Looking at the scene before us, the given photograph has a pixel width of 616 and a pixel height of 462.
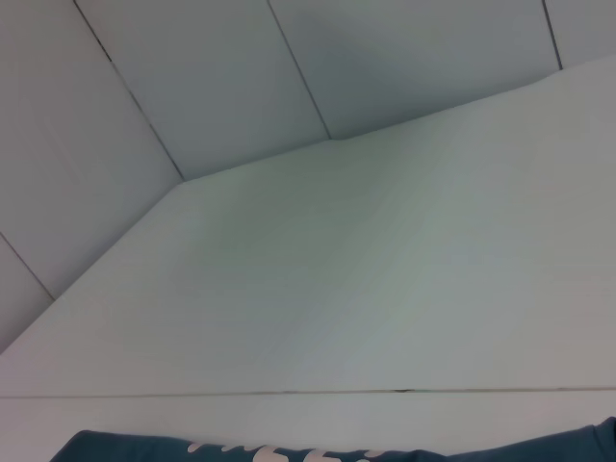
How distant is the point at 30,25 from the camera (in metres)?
1.023

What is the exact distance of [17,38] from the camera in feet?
3.291

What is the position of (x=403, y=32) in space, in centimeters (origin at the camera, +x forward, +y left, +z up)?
(87.0, -13.4, 29.9)

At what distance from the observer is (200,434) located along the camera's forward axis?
1.706 ft

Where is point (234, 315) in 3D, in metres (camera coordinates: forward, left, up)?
(0.671, 0.091, -0.094)

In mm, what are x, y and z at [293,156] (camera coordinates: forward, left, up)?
(1061, 37, 141)

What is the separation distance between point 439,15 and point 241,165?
1.619 feet

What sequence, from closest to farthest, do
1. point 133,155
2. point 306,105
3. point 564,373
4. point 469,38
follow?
point 564,373
point 469,38
point 306,105
point 133,155

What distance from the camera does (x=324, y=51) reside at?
942 millimetres

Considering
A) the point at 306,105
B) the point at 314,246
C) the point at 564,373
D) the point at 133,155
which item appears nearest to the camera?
the point at 564,373

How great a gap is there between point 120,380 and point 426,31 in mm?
630

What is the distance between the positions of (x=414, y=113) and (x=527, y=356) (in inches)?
22.93

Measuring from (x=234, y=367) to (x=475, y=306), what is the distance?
0.243 metres

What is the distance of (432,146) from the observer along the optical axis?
32.16 inches

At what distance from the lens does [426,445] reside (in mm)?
401

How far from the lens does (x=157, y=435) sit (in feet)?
1.793

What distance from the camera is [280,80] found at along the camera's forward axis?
1011 millimetres

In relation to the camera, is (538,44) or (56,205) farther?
(56,205)

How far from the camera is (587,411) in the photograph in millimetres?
370

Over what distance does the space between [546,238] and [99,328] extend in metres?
0.592

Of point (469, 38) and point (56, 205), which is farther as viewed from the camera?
point (56, 205)

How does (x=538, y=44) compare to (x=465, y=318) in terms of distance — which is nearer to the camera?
(x=465, y=318)

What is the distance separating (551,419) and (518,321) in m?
0.098
